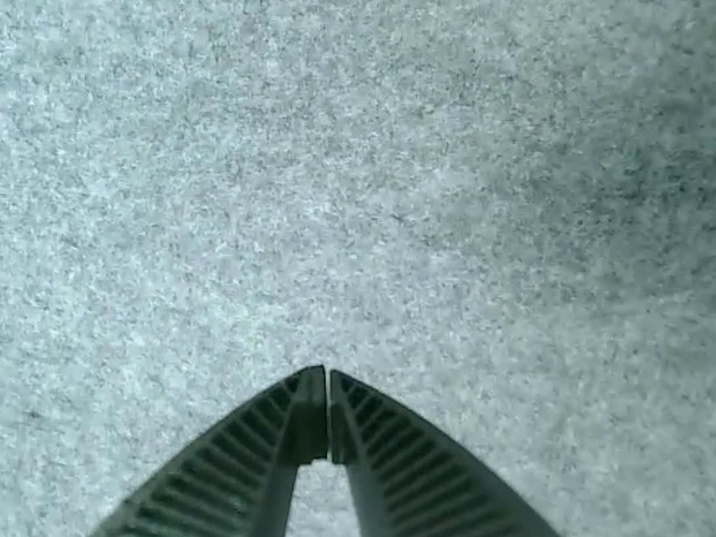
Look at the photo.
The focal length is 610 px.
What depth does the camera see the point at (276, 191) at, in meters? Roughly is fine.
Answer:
about 0.24 m
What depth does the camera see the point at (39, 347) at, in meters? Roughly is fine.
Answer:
about 0.27 m
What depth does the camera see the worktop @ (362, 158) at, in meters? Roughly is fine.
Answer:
about 0.23 m
